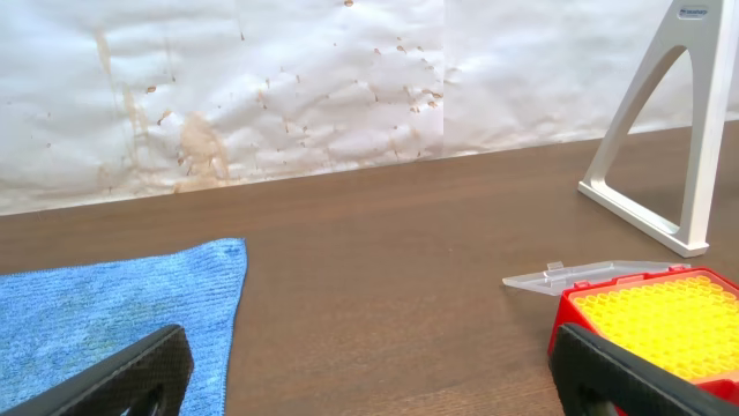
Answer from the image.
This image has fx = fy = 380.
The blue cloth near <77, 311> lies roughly 0.38 meters from the fingertips.
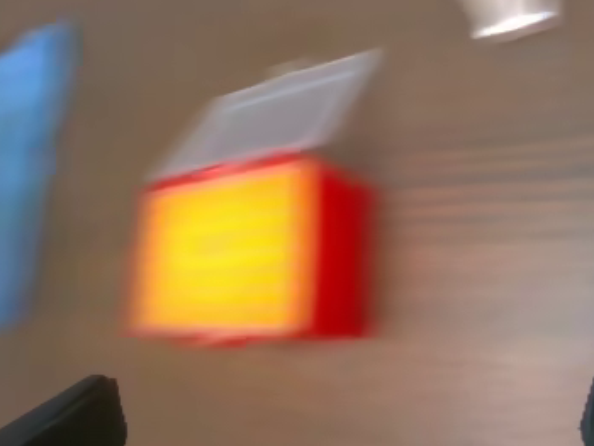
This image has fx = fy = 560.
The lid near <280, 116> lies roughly 0.28 meters from the fingertips.
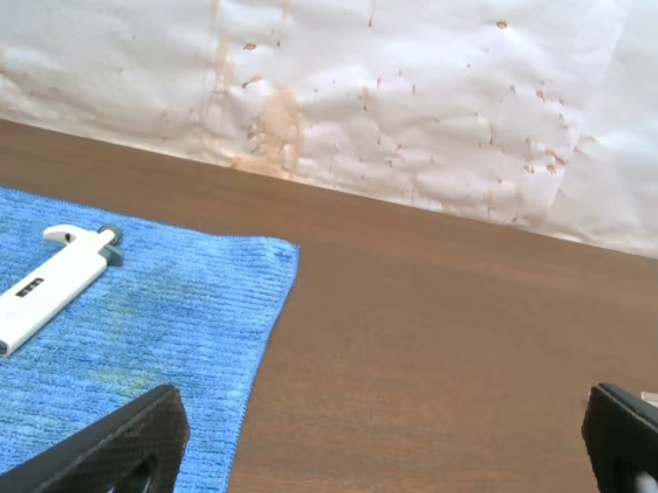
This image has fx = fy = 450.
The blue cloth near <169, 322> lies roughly 0.28 meters from the fingertips.
